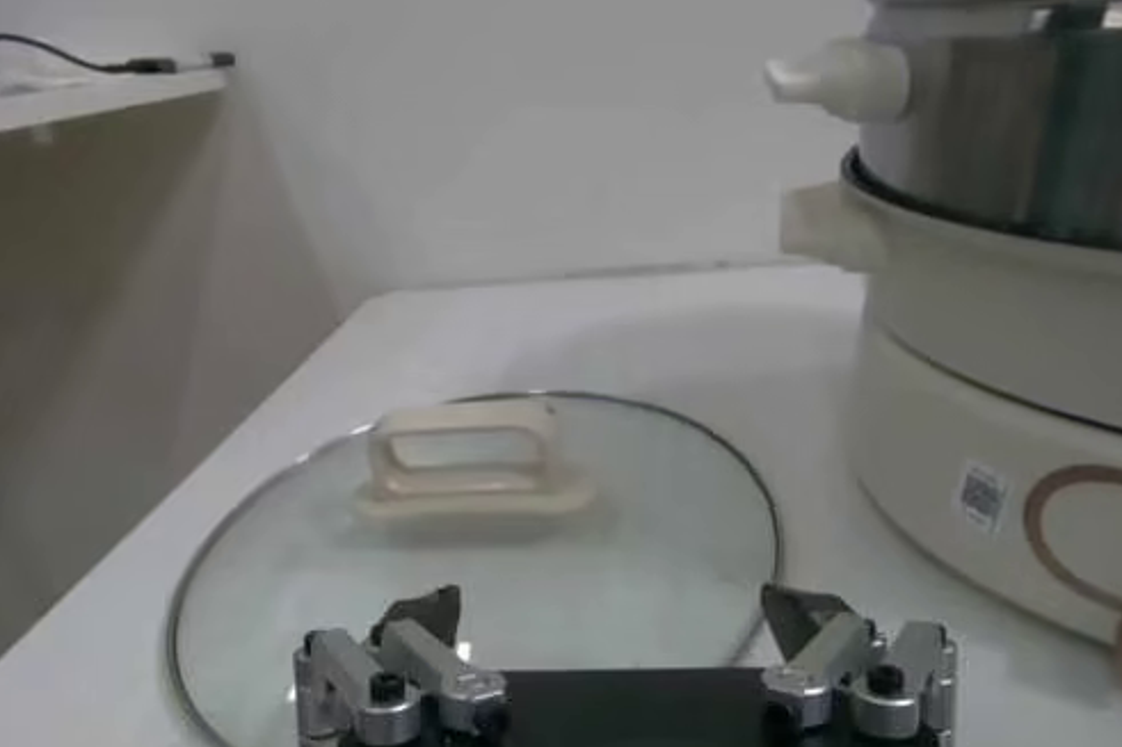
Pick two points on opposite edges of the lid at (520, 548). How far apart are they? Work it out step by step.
Physical span ≈ 28.5 cm
Opposite edges: (167, 638), (765, 486)
Apparent span = √((765 − 167)² + (638 − 486)²) = 617 px
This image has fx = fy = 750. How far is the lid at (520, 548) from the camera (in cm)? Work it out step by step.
Depth = focal length × physical span ÷ apparent span = 750 × 28.5 ÷ 617 = 34.6 cm
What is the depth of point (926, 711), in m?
0.153
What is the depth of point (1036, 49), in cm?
20.4
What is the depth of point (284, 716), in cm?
28.4
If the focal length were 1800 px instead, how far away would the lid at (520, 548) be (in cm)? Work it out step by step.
Depth = focal length × physical span ÷ apparent span = 1800 × 28.5 ÷ 617 = 83.1 cm
